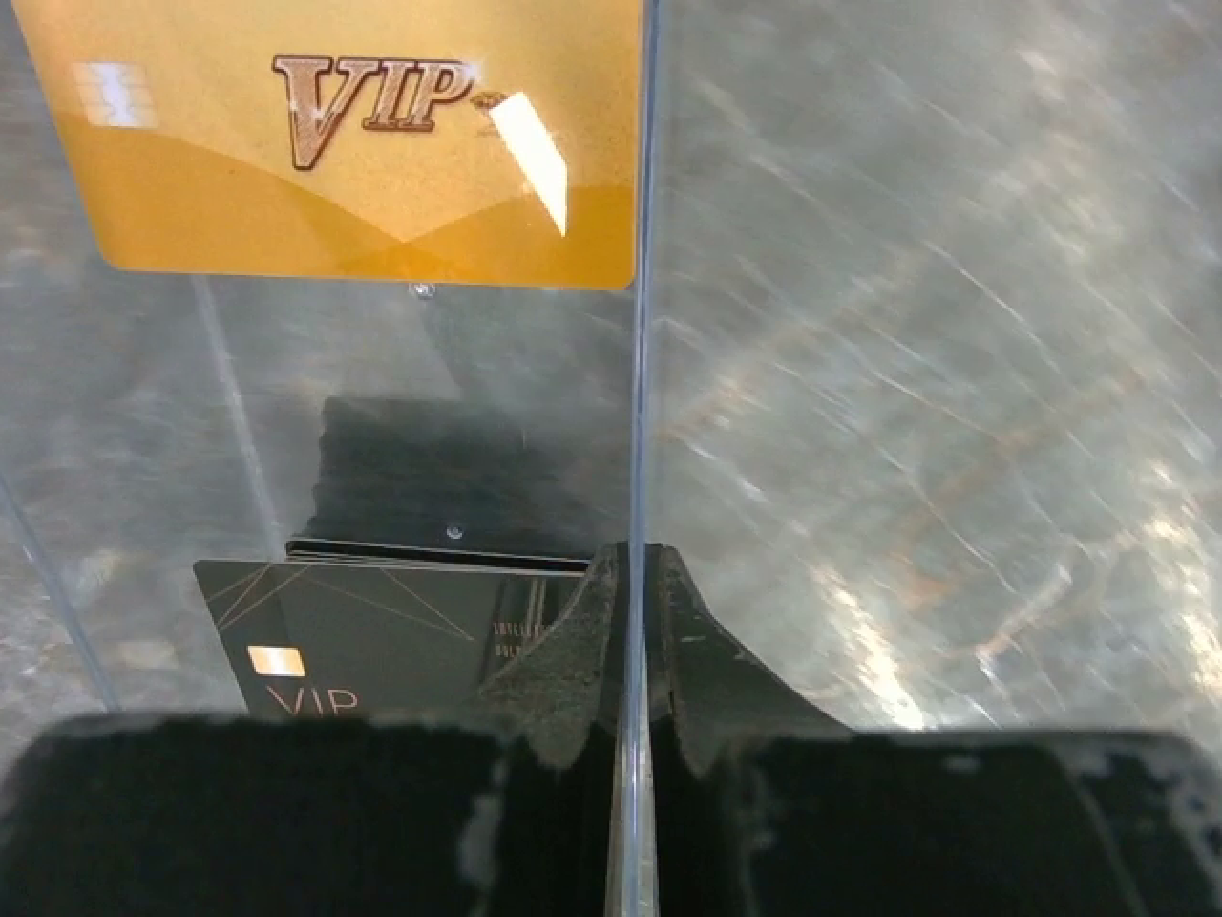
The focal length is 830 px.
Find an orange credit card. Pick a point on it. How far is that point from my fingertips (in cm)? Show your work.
Where the fingertips would meet: pixel (639, 564), depth ≈ 14.9 cm
Orange credit card: pixel (308, 138), depth ≈ 14.4 cm
Ahead = object depth - fingertip depth = 14.4 - 14.9 = -0.5 cm
Right of the fingertips ≈ -5.8 cm
Down from the fingertips ≈ -7.5 cm
Total distance = √(ahead² + right² + down²) = √((-0.5)² + (-5.8)² + (-7.5)²) = 9.5 cm
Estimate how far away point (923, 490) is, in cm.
18.1
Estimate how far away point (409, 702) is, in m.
0.23
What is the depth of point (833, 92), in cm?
13.8
